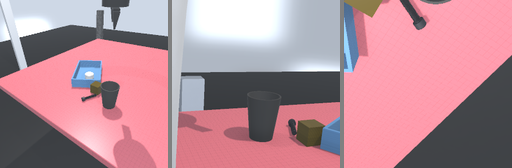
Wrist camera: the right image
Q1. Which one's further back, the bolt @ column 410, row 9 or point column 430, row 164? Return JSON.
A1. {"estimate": "point column 430, row 164"}

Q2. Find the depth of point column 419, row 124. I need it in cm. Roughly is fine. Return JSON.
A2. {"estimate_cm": 60}

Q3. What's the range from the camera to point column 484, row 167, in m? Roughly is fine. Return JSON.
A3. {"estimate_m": 2.05}

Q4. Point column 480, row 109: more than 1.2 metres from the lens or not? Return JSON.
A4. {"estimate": true}

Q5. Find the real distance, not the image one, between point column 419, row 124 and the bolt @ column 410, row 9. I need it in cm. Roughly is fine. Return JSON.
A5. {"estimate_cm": 27}

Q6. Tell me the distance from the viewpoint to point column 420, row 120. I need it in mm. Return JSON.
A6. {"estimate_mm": 588}

